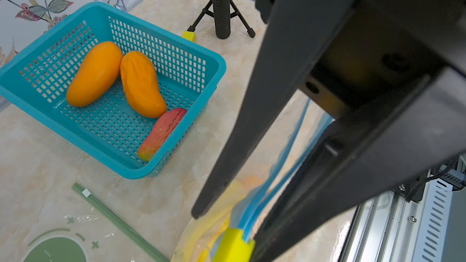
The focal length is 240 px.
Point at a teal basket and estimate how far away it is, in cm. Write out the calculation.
Location: (104, 126)
Edges: (67, 140), (146, 21)
Size in the image = √((146 − 67)² + (140 − 21)²) = 143 px
Real size ≈ 26.5 cm
Depth = focal length × real size ÷ size in the image = 240 × 26.5 ÷ 143 = 44.5 cm
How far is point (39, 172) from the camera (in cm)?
44.4
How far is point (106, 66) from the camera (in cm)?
49.0
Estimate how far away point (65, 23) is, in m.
0.48
